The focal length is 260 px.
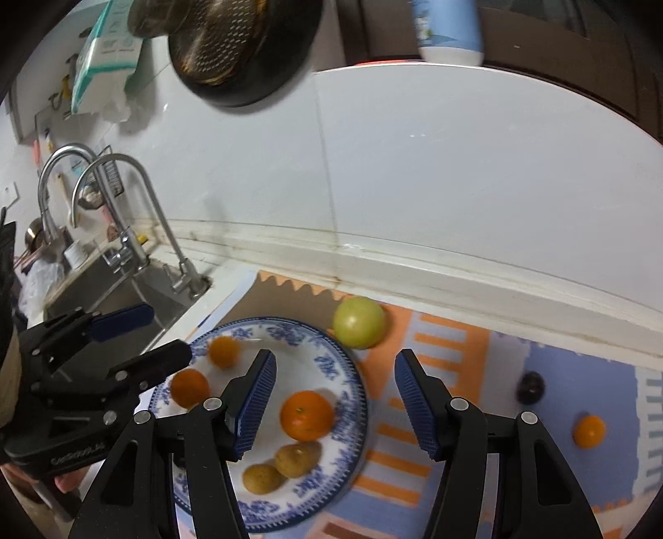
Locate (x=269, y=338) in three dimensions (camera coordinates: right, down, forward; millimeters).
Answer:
(-69, 55, 256)

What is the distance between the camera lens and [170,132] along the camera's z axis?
302mm

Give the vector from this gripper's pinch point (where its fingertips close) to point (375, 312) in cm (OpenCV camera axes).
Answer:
(3.6, -1.1, 10.7)

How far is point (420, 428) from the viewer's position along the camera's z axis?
0.08 meters

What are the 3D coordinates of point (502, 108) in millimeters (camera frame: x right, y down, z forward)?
(133, -140, 133)

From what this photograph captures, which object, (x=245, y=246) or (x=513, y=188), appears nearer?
(x=513, y=188)

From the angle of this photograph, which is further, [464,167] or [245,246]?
[245,246]

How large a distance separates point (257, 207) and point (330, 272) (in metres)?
0.14

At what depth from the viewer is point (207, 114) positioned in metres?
0.26

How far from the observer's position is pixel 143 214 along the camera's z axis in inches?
20.76

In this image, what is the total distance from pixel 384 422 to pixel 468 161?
23.0 cm

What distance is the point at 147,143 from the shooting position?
1.119 ft

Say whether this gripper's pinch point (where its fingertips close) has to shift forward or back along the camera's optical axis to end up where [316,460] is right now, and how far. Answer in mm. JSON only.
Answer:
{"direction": "forward", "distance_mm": 27}

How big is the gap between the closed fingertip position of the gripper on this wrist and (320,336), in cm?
11.7

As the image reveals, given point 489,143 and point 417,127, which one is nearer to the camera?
point 489,143

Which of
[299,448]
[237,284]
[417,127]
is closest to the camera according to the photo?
[299,448]

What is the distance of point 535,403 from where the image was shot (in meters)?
0.16

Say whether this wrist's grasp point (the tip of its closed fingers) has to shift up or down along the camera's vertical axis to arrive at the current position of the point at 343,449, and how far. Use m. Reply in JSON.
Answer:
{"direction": "down", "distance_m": 0.084}

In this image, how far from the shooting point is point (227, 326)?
0.881ft

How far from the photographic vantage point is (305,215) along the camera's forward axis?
11.93 inches

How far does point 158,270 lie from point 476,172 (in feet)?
1.87

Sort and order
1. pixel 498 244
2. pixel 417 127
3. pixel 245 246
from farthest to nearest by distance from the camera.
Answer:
pixel 245 246 → pixel 498 244 → pixel 417 127

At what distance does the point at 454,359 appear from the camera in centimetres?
21.5

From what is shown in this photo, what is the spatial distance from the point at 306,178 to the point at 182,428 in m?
0.26

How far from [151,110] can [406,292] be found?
515 millimetres

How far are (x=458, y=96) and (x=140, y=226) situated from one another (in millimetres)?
779

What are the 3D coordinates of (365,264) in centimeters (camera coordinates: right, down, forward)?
(3.4, -2.3, 29.2)
